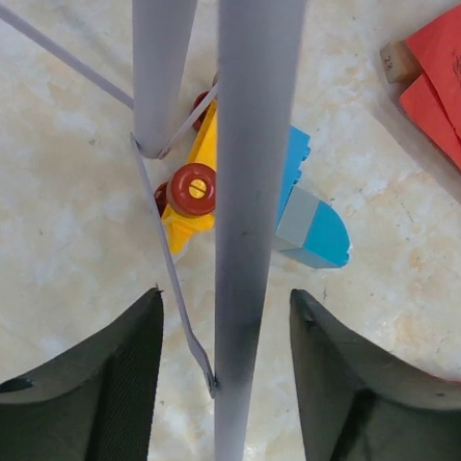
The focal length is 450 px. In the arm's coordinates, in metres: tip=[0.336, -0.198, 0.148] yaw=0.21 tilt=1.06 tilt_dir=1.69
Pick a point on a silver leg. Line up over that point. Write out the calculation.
Silver leg: at (261, 19)
Spot straight below the gripper: (227, 301)
Gap right in the image ~ -0.011 m (as if seen from straight overhead; perspective puts the point's pixel right of the landing spot)
Gap up in the image ~ 0.034 m
Image right, in the arm's axes = (cos(yaw), sin(yaw)) = (cos(0.21), sin(0.21)) = (0.978, 0.208)
Image up, in the arm's axes = (-sin(yaw), cos(yaw)) = (-0.208, 0.978)
Move = gap right * image right + gap up * image up = -0.011 * (0.978, 0.208) + 0.034 * (-0.208, 0.978) = (-0.018, 0.031) m
Goal = tip + move = (0.336, -0.198) + (-0.018, 0.031) = (0.318, -0.167) m
Distance to move = sqrt((-0.018)**2 + 0.031**2) = 0.036 m
Lined up already (within 0.02 m)? 0.036 >= 0.02, so no
